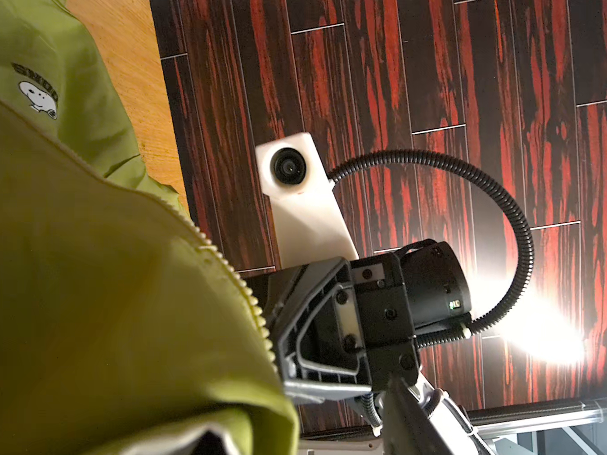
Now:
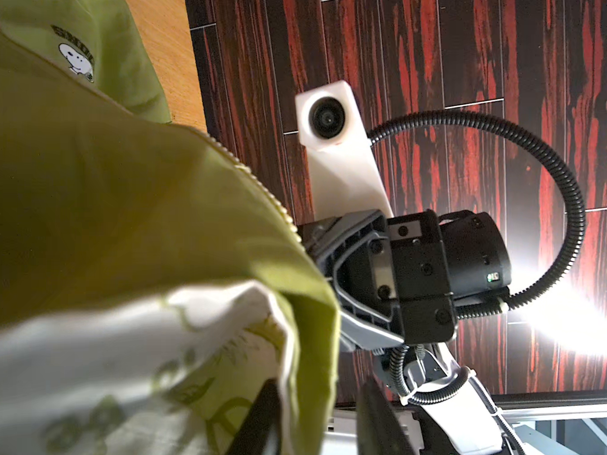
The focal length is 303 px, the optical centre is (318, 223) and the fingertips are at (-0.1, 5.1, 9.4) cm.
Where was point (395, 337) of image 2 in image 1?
[362, 388]
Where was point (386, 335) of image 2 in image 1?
[353, 389]
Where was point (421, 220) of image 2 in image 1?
[384, 263]
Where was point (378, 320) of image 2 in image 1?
[344, 376]
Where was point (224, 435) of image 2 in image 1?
out of view
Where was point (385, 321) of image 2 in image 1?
[351, 374]
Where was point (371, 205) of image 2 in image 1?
[336, 252]
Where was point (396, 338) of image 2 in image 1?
[363, 388]
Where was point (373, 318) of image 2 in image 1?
[339, 376]
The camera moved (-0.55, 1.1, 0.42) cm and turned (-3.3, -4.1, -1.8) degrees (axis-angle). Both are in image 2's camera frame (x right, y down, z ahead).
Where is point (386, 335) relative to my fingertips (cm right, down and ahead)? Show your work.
In image 1: (353, 389)
Lens distortion: small, but non-square pixels can throw off triangulation
Depth by eye ≈ 14.8 cm
Right of the camera ≈ 3.3 cm
Down from the camera ≈ 5.1 cm
From the fingertips = (right, down, depth) - fingertips = (3.3, 5.1, 14.8) - (-0.1, 5.1, 9.4) = (3.4, 0.0, 5.4) cm
Between the fingers? no
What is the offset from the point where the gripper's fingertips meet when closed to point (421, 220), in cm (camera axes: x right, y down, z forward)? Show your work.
In image 1: (384, 263)
Lens distortion: small, but non-square pixels can throw off triangulation
Depth by eye ≈ 18.0 cm
Right of the camera = (x - centre x) × depth / focal length = (421 - 318) × 18.0 / 303 = 6.1 cm
Down from the camera = (y - centre y) × depth / focal length = (220 - 223) × 18.0 / 303 = -0.2 cm
From the fingertips = (right, down, depth) - fingertips = (6.1, -0.2, 18.0) - (-0.1, 5.1, 9.4) = (6.2, -5.3, 8.6) cm
Between the fingers? no
